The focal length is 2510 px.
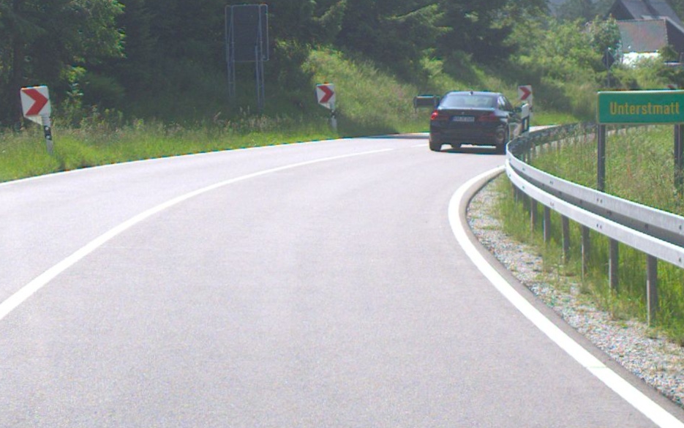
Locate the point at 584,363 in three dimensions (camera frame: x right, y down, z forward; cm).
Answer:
(136, 83, 1413)

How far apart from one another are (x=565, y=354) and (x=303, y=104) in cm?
5913

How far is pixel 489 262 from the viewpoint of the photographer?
2234 cm

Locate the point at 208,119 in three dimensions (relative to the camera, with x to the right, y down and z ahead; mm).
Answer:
(-3538, -2497, 66521)

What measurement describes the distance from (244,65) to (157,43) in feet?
24.8

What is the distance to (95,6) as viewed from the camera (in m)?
61.7

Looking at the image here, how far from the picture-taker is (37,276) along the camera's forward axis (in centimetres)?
1930

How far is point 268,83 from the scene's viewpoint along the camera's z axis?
245 ft

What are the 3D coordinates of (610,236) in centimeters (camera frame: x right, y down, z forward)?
(223, 19, 2099)

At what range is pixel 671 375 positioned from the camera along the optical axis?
1405cm

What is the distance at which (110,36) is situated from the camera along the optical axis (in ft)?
203

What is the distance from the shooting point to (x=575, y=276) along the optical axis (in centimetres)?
2075

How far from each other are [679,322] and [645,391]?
11.8ft

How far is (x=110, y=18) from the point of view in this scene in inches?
2426

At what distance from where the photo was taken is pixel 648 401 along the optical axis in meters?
12.5

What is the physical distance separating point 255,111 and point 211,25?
8268 millimetres
